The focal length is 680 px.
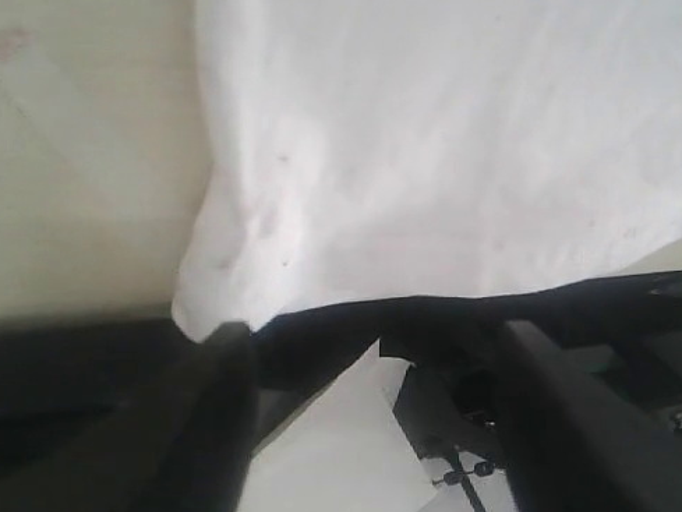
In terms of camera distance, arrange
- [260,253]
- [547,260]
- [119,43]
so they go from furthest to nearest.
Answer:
[547,260] > [260,253] > [119,43]

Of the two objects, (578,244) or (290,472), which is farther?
(290,472)

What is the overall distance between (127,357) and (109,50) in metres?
0.094

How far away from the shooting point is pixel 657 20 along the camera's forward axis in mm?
190

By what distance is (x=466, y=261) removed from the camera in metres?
0.230

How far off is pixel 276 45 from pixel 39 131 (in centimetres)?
5.3

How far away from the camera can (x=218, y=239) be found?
0.181 meters

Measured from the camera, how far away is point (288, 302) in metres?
0.206

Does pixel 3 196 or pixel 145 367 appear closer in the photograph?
pixel 3 196

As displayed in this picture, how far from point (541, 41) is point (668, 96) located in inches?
2.39

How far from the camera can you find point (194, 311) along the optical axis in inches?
7.65

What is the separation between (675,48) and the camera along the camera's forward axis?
0.657ft

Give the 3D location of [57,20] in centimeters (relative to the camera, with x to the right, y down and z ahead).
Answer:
(-5.4, -4.5, 13.6)

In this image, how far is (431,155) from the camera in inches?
7.61

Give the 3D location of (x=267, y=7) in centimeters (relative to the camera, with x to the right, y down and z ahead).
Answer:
(-1.6, -5.3, 14.6)

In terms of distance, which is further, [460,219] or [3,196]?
[460,219]

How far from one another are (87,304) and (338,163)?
0.250ft

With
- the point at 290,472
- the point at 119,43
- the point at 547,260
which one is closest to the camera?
the point at 119,43

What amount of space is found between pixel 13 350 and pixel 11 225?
4.2 cm

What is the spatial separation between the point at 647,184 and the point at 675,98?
1.35 inches

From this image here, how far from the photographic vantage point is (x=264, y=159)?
169mm

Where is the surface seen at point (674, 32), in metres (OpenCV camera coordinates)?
(0.097, -0.065, 0.196)

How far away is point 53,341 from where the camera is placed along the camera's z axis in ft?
0.627
